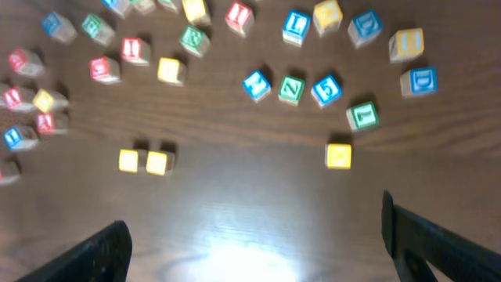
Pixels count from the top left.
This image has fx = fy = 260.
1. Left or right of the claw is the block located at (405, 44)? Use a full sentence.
To grasp the block located at (405, 44), the jaws have to slide right.
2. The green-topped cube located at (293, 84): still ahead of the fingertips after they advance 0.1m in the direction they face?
yes
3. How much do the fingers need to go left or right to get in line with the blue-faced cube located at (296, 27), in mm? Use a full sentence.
The sideways correction needed to align the end effector with the blue-faced cube located at (296, 27) is 65mm right.
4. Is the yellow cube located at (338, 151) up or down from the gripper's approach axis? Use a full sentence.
In gripper coordinates, pointing straight at the yellow cube located at (338, 151) requires the gripper to move down.
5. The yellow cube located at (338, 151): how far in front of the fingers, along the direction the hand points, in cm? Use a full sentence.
Only counting the approach direction, the yellow cube located at (338, 151) is forward of the fingertip plane by 23.5cm.
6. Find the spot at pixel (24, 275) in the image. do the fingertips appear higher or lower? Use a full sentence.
In the image, the fingertips appear higher than the spot at pixel (24, 275).
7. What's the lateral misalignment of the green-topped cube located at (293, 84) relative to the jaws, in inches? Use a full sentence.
Centering the tool tip on the green-topped cube located at (293, 84) calls for a sideways translation of 2.4in right.
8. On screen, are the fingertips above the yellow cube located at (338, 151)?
No.
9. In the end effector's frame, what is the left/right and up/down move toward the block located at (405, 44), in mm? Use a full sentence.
In the gripper frame, pointing the fingers straight at the block located at (405, 44) calls for a shift of 204mm right and 48mm up.
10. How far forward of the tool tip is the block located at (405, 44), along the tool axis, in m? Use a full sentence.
The gripper's remaining advance to be level with the block located at (405, 44) is 0.281m.
